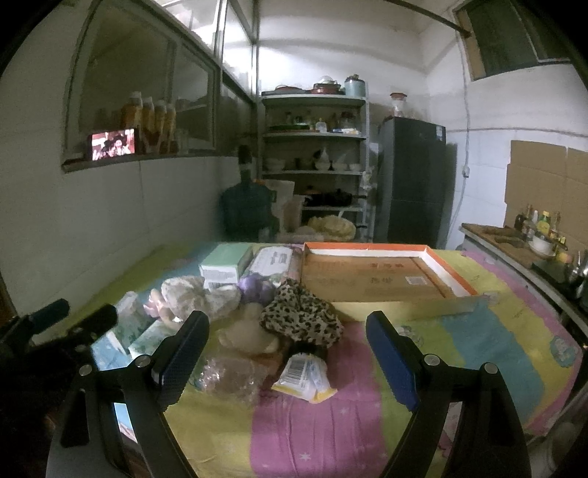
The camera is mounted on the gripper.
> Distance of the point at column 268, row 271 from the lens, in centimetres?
31.7 cm
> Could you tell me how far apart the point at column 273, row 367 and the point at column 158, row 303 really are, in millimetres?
169 mm
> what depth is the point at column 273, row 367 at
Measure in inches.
8.4 in
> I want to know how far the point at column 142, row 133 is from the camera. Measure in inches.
17.7 in
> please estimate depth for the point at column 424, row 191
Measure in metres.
1.752 m
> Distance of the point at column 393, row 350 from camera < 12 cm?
Yes
